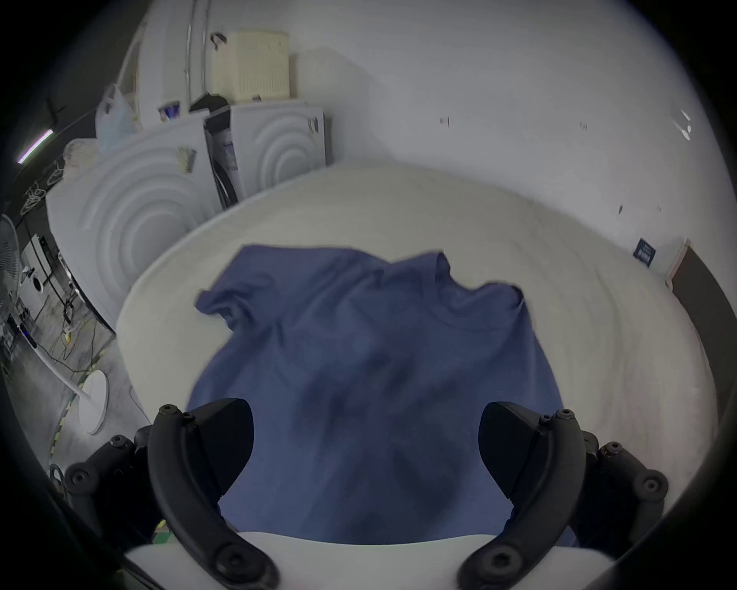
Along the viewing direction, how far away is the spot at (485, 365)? About 0.209 m.
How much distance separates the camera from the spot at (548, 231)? About 0.475 m.
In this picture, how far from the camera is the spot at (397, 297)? About 0.278 m.
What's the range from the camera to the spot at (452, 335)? About 0.238 m.
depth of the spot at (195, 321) About 0.245 m.
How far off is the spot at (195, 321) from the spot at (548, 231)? About 0.830 m.
